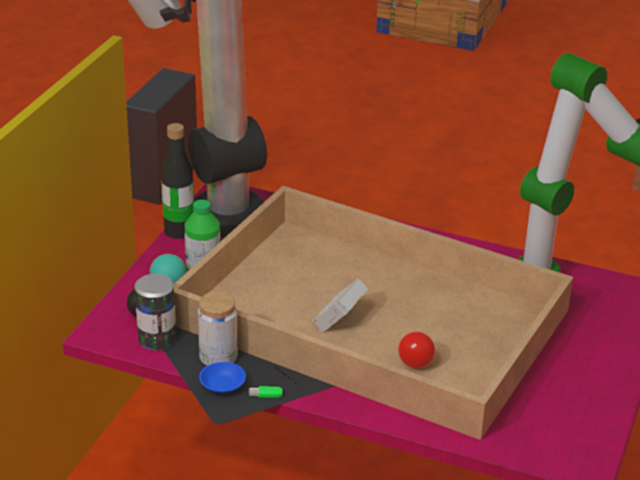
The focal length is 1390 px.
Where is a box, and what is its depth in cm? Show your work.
Location: (340, 305)
Edges: (318, 327), (362, 283)
Apparent size = √((362 - 318)² + (327 - 283)²) = 62 px
Actual size ≈ 11.0 cm
Depth = focal length · actual size / apparent size = 1390 · 11.0 / 62 = 246.6 cm
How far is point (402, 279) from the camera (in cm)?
259.0
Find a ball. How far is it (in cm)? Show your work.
Location: (169, 267)
Edges: (154, 261), (184, 273)
Apparent size = √((184 - 154)² + (273 - 261)²) = 32 px
Actual size ≈ 6.0 cm
Depth = focal length · actual size / apparent size = 1390 · 6.0 / 32 = 260.6 cm
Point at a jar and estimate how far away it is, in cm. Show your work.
Location: (217, 328)
Edges: (217, 292), (217, 361)
Apparent size = 361 - 292 = 69 px
Actual size ≈ 11.8 cm
Depth = focal length · actual size / apparent size = 1390 · 11.8 / 69 = 237.7 cm
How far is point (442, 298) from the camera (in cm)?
254.3
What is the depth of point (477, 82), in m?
4.597
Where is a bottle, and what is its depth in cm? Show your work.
Location: (176, 184)
Edges: (162, 181), (192, 180)
Apparent size = √((192 - 162)² + (181 - 180)²) = 30 px
Actual size ≈ 5.6 cm
Depth = focal length · actual size / apparent size = 1390 · 5.6 / 30 = 259.5 cm
